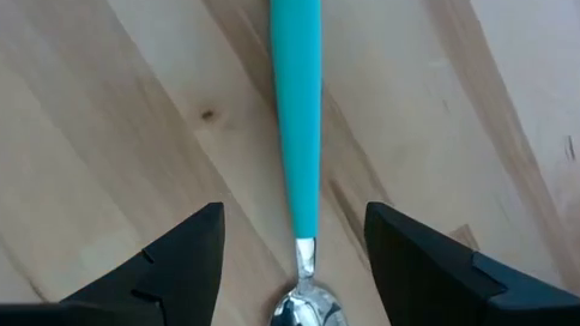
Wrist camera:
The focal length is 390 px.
Report the depth value at the teal-handled spoon located at (296, 171). Measure in inches. Just the number.

6.4

Which object lies further away from the lens, the point at (374, 234) or the point at (322, 122)?

point at (322, 122)

Quick sanity check: the point at (491, 293) more than 1in out from the camera? Return a boolean.

True

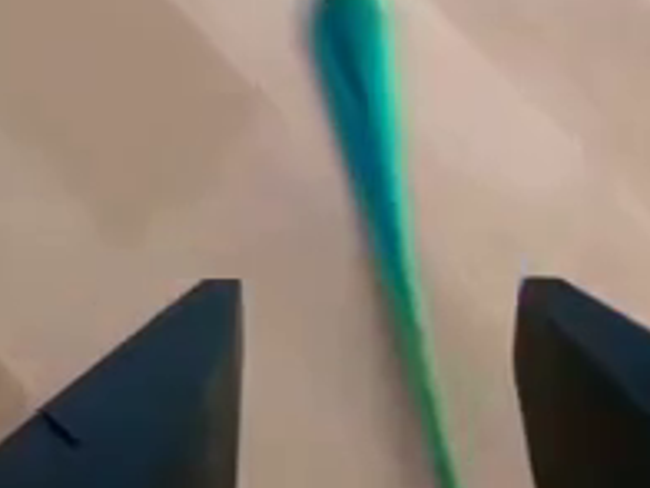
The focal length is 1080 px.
Report the depth value at the point at (81, 8). Measure in inches. Just the number.

8.5

Which object lies further away from the lens, the point at (505, 21) or the point at (8, 456)?

point at (505, 21)

Quick sanity check: the thin teal utensil located at (386, 210) more than 20in out from the camera? Return a boolean.

False

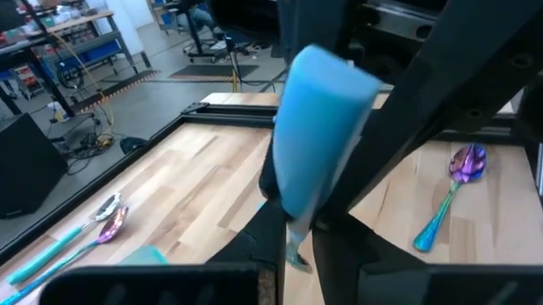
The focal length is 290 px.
Report the depth value at the point at (447, 82). Measure in inches. Just the number.

2.9

Which object lies further away from the lens, the point at (8, 253) or the teal handle located at (292, 202)?

point at (8, 253)

Quick sanity check: the point at (374, 253) more than 5in out from the camera? Return a boolean.

False

